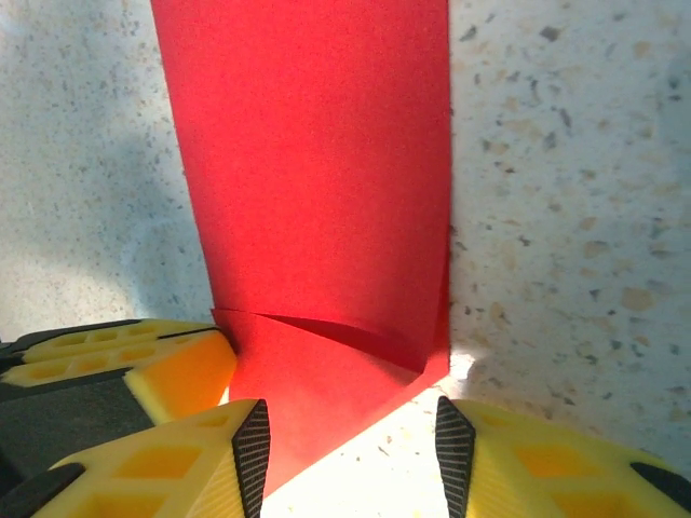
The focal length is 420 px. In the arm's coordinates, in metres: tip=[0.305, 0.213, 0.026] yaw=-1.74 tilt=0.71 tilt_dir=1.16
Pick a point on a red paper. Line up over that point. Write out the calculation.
Red paper: pixel (310, 105)
Spot straight below the gripper: (398, 384)
Gap right in the image: about -0.028 m
Gap up in the image: about 0.067 m
Image right, in the arm's axes = (cos(yaw), sin(yaw)) = (cos(-1.74), sin(-1.74)) = (-0.168, -0.986)
Image up, in the arm's axes = (-sin(yaw), cos(yaw)) = (0.986, -0.168)
Move = gap right * image right + gap up * image up = -0.028 * (-0.168, -0.986) + 0.067 * (0.986, -0.168) = (0.071, 0.016) m
Goal = tip + move = (0.305, 0.213) + (0.071, 0.016) = (0.376, 0.229) m
Distance to move = sqrt(0.071^2 + 0.016^2) = 0.073 m
Lined up before the move (within 0.02 m)? 0.073 >= 0.02, so no
